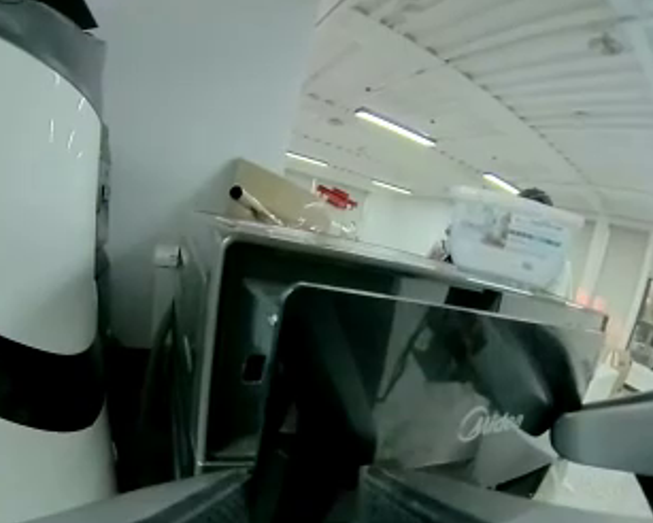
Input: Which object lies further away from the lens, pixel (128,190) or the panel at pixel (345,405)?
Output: pixel (128,190)
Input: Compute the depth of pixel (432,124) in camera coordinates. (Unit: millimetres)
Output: 3875mm
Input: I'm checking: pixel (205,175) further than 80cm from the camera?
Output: yes
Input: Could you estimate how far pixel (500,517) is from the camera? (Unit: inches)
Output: 2.3in
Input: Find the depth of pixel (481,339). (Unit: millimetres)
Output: 123mm
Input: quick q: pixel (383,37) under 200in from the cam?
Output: yes
